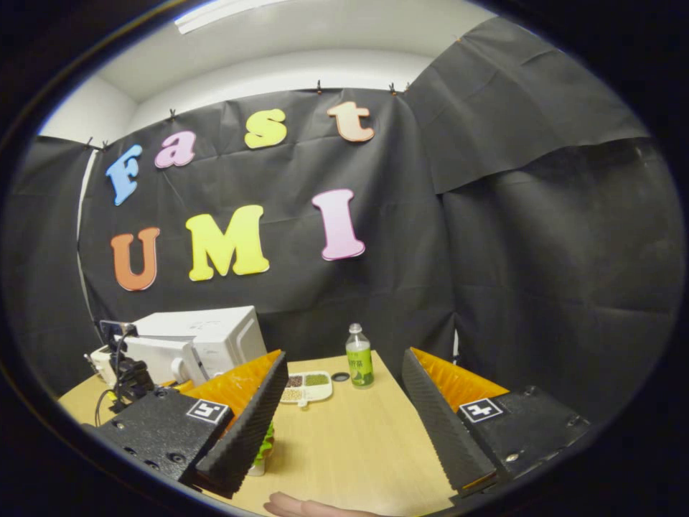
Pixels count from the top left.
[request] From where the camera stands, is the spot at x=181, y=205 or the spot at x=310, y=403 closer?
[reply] spot at x=310, y=403
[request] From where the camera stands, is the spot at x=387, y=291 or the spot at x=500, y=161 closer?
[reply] spot at x=500, y=161
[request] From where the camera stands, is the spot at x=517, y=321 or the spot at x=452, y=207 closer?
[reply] spot at x=517, y=321
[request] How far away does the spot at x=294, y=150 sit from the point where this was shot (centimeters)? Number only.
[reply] 84.2
